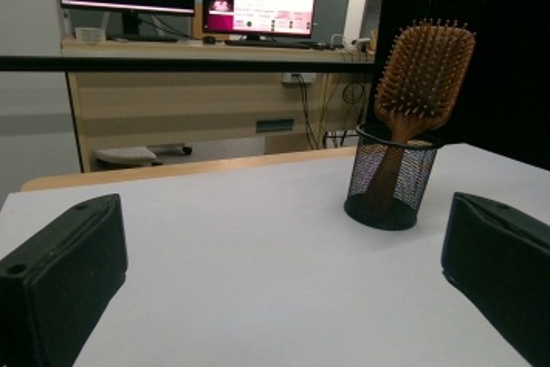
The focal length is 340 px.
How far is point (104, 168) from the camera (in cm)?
199.9
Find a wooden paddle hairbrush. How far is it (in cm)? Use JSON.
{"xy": [419, 89], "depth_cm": 36.2}
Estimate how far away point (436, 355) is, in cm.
22.1
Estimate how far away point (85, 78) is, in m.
1.27
